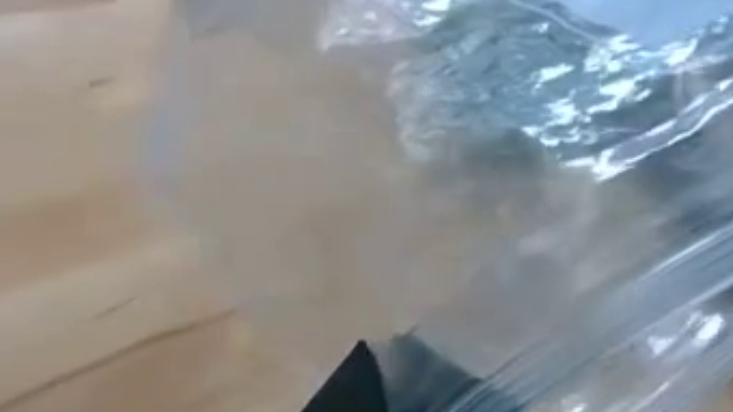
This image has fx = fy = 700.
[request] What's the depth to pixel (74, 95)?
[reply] It's 33.0 centimeters away.
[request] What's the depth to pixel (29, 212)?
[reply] It's 29.3 centimeters away.
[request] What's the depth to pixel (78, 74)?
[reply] It's 33.7 centimeters away.
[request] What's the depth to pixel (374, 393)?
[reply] It's 8.2 centimeters away.
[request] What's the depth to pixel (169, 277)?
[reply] It's 31.4 centimeters away.
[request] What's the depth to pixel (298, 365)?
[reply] It's 32.8 centimeters away.
